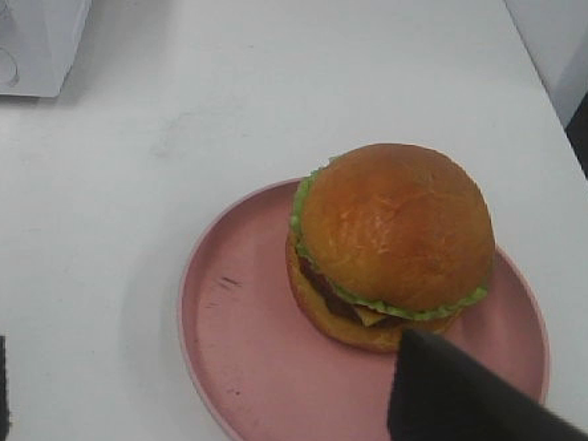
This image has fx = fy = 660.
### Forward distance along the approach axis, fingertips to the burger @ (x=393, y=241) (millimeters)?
The burger @ (x=393, y=241) is 183 millimeters ahead.

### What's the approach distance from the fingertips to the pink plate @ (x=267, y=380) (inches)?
I'd say 8.3 inches.

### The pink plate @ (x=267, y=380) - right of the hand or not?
yes

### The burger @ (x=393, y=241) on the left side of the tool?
no

